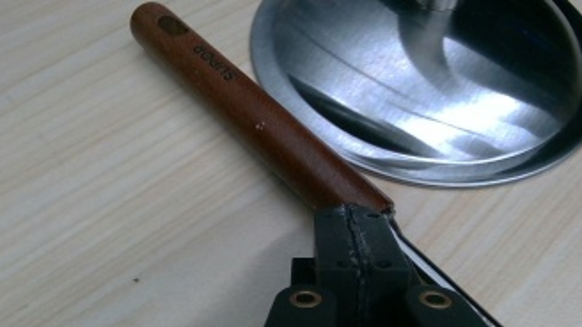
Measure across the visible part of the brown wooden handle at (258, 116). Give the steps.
Real size ≈ 1.5 cm
Edges: (244, 134), (273, 100)
Apparent size = √((273 − 244)² + (134 − 100)²) = 45 px
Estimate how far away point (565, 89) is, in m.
0.151
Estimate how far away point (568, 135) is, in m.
0.142
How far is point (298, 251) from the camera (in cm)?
12.1
